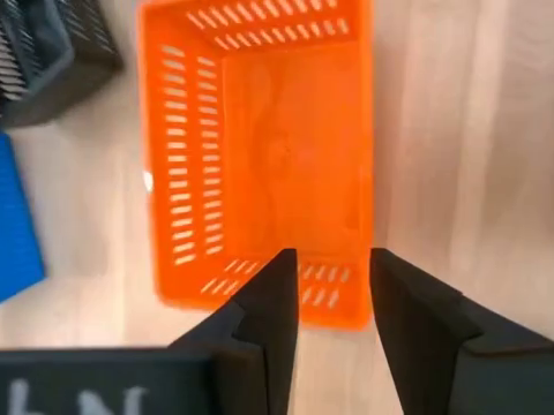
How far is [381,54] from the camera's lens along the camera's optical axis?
19.0 centimetres

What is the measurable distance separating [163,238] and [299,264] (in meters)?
0.08

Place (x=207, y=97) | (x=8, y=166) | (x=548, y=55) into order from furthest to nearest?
1. (x=8, y=166)
2. (x=207, y=97)
3. (x=548, y=55)

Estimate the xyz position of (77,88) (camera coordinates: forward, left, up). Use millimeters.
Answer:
(242, 125, 75)

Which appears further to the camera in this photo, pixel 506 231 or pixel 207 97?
pixel 207 97

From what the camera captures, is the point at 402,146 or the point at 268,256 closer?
the point at 402,146

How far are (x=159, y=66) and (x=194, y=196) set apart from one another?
6.7 centimetres

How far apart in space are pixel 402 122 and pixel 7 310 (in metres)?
0.36

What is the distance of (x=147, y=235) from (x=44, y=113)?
0.343 feet

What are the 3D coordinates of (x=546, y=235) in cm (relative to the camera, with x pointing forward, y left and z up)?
(16.7, -12.7, -1.3)

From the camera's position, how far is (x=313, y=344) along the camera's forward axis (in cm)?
22.1

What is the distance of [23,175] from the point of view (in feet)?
1.01

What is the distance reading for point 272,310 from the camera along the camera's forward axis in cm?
7.0

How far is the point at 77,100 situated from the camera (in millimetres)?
265

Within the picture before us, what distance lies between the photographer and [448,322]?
0.06 metres

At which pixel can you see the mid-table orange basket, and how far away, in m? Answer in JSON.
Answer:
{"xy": [262, 150], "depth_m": 0.220}

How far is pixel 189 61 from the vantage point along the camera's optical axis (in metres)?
0.20

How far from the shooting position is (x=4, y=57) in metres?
0.28
